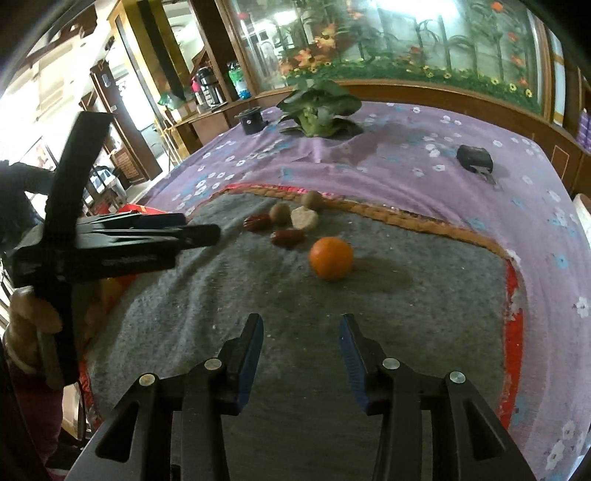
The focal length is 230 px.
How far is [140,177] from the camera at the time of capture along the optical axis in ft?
10.064

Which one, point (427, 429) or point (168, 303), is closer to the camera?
point (427, 429)

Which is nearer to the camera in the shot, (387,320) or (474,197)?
(387,320)

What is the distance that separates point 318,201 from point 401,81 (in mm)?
1147

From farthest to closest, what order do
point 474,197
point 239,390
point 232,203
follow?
1. point 232,203
2. point 474,197
3. point 239,390

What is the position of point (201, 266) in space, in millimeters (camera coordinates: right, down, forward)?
(-105, 4, 233)

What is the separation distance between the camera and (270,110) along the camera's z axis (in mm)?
635

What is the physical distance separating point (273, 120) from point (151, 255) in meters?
0.584

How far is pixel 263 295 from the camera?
0.629ft

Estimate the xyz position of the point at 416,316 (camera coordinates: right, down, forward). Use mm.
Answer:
(85, 39, 145)

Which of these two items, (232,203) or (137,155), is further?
(137,155)

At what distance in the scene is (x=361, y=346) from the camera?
0.086m

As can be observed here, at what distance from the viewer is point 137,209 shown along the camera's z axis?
1.243ft

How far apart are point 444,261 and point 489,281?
0.148 ft

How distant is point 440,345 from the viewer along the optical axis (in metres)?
0.127

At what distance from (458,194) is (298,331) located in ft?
0.778

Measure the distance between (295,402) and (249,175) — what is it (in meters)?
0.315

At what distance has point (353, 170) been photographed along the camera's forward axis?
248 mm

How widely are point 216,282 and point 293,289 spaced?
0.262 feet

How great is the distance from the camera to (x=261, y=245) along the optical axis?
0.229 meters

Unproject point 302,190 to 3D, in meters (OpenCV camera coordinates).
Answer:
(0.005, -0.086, 0.262)

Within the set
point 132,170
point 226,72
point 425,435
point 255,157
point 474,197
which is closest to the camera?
point 425,435

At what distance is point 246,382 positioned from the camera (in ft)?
0.248
